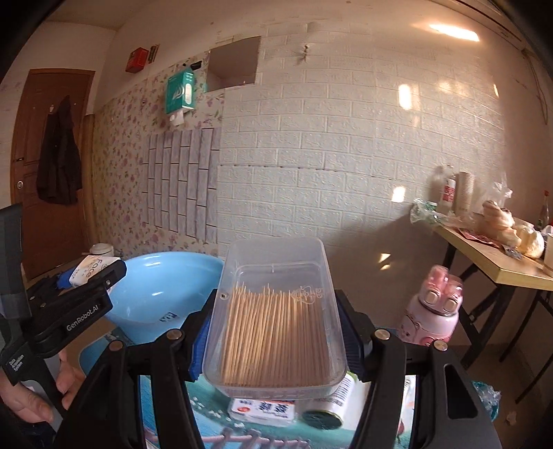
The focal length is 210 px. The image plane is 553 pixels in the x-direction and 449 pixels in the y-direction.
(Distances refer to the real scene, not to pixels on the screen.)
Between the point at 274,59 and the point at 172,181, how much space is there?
84.6 cm

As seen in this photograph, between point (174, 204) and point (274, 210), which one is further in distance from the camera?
point (174, 204)

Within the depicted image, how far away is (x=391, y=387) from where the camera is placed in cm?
4.7

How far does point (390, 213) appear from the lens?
759 mm

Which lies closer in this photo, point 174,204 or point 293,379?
point 293,379

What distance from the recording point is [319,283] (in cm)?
13.7

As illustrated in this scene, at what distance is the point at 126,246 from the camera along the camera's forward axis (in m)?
1.427

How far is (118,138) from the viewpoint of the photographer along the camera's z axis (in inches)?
46.26

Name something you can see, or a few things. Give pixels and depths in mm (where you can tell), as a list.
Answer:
- table (207,432)
- basin (166,294): 396 mm

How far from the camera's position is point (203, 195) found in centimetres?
103.0

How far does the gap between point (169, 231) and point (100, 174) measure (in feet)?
3.716

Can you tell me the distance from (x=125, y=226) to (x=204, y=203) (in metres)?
0.896

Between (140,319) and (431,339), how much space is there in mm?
512

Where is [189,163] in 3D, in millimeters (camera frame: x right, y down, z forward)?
(-463, -390, 1008)

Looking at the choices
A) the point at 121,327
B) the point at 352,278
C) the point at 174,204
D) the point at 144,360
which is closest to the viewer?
the point at 144,360

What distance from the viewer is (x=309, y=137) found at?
785mm

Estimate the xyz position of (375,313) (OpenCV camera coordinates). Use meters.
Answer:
(0.470, 0.364, 0.887)

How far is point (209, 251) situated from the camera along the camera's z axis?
1111 millimetres
